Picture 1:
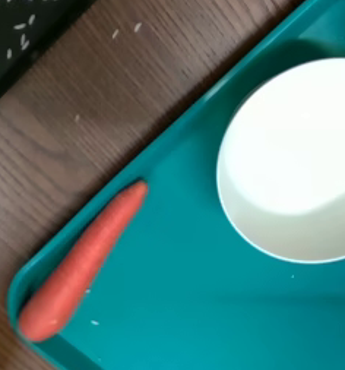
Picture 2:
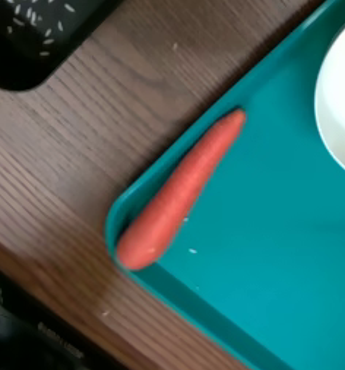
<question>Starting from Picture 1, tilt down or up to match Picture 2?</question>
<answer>Down.</answer>
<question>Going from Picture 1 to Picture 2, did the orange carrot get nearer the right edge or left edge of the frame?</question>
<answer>Right edge.</answer>
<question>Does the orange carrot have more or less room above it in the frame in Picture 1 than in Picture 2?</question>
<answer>More.</answer>
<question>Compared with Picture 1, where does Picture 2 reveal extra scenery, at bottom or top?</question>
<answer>Bottom.</answer>
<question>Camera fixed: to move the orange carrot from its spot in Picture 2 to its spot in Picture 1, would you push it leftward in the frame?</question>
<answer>Yes.</answer>
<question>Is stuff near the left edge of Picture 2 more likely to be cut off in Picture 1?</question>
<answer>Yes.</answer>
